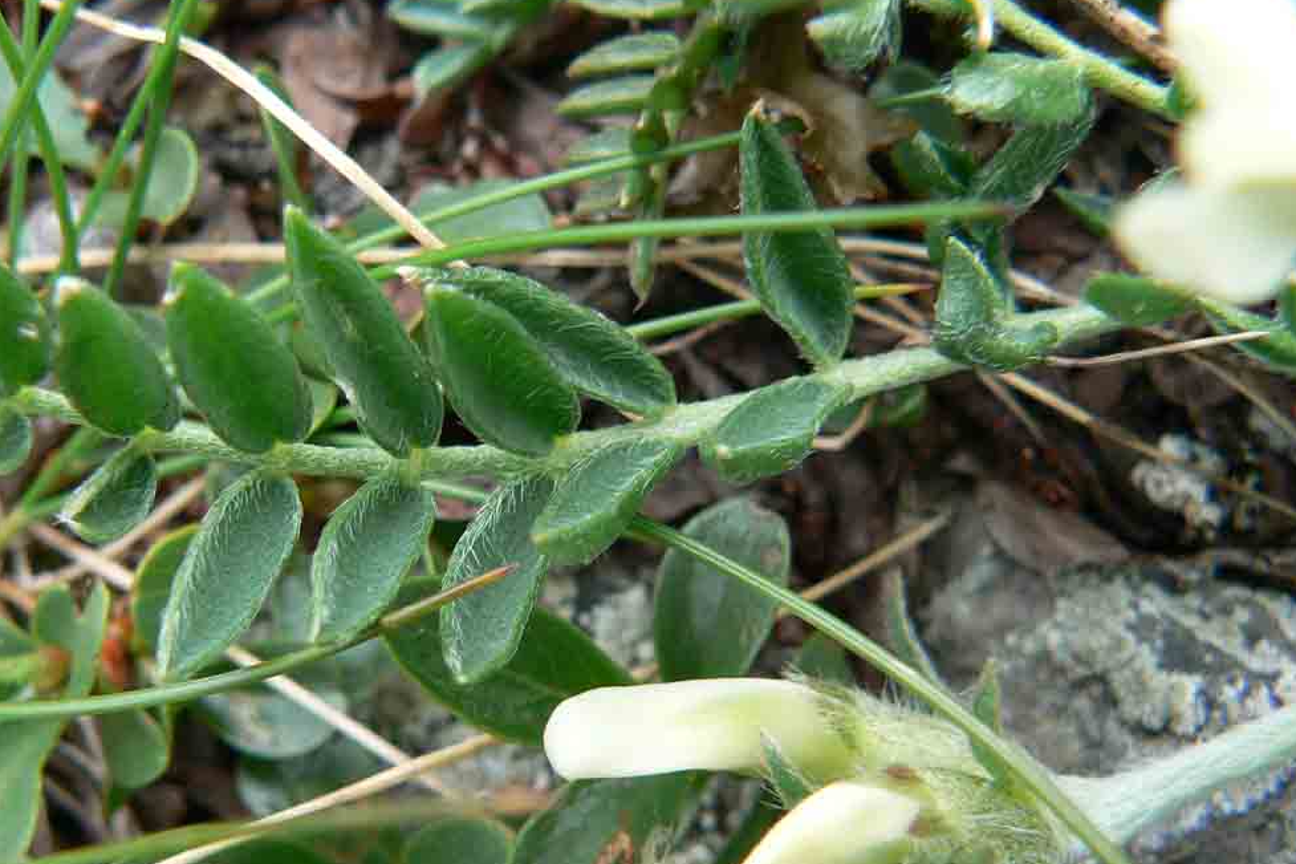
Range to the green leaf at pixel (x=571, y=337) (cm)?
approximately 11.0 centimeters

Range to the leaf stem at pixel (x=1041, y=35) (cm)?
approximately 11.3 centimeters

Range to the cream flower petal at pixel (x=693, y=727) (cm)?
approximately 10.9 centimeters

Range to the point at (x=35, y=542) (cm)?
approximately 15.0 centimeters

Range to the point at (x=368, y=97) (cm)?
approximately 15.4 centimeters

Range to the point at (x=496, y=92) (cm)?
approximately 15.3 centimeters

